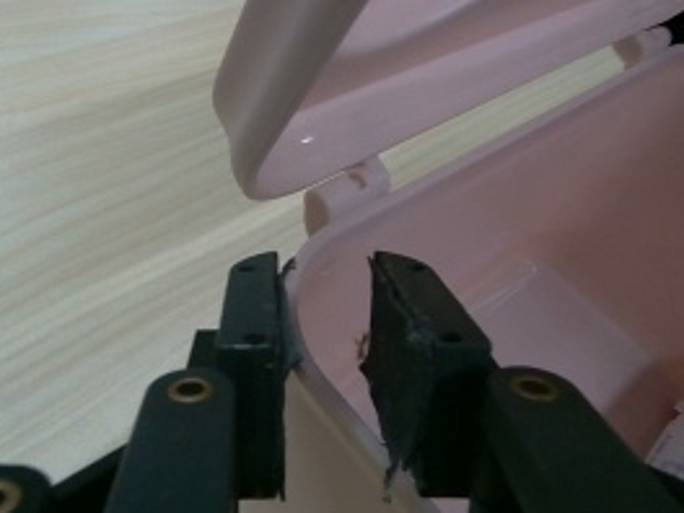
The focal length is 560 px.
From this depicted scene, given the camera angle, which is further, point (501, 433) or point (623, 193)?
point (623, 193)

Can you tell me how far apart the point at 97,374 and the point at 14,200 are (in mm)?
100

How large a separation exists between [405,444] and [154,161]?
24.5 cm

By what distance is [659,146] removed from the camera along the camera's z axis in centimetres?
24.6

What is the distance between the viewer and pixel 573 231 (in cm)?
28.3

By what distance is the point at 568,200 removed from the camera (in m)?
0.27

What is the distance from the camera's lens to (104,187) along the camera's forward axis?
0.27 meters

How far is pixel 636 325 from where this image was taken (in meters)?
0.29

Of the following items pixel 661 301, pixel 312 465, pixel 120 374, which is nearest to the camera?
pixel 312 465

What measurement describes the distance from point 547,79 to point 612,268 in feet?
0.69

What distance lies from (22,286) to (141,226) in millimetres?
59

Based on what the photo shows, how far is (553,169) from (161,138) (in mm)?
195

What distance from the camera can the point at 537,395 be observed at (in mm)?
72

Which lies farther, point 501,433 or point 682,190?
point 682,190

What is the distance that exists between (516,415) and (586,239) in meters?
0.24

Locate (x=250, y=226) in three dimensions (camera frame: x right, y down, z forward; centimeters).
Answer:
(-4.6, -1.5, 27.8)

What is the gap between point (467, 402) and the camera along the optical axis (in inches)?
2.99

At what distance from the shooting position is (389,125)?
14.3 centimetres

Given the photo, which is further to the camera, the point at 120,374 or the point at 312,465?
the point at 120,374

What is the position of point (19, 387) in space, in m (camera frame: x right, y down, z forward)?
(-0.123, 0.050, 0.202)

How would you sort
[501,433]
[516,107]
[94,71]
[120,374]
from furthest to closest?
[516,107] → [94,71] → [120,374] → [501,433]

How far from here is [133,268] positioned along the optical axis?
246 mm

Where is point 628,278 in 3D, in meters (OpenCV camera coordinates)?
(0.135, 0.011, 0.282)
